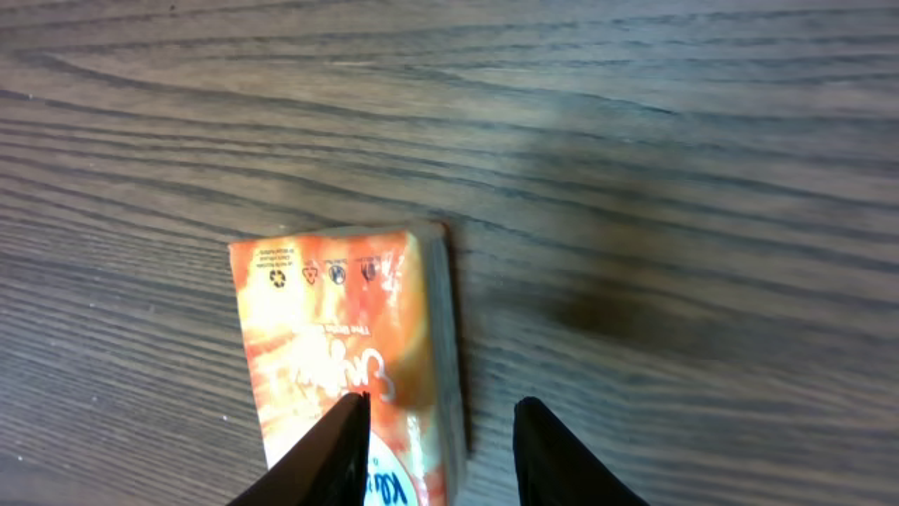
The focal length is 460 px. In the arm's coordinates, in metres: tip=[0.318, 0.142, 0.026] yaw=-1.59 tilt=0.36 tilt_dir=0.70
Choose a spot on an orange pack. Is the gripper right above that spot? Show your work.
Orange pack: at (344, 301)
Where the gripper would land: (474, 358)
Gap right in the image: about -0.025 m
Gap up in the image: about 0.022 m
Image right, in the arm's axes = (cos(yaw), sin(yaw)) = (cos(-1.59), sin(-1.59)) = (-0.019, -1.000)
Image up, in the arm's axes = (-sin(yaw), cos(yaw)) = (1.000, -0.019)
Move = gap right * image right + gap up * image up = -0.025 * (-0.019, -1.000) + 0.022 * (1.000, -0.019) = (0.022, 0.025) m
Goal = tip + move = (0.318, 0.142) + (0.022, 0.025) = (0.340, 0.167) m
Length of the move = sqrt(0.022^2 + 0.025^2) = 0.033 m
Lined up (within 0.02 m)? 0.033 >= 0.02, so no
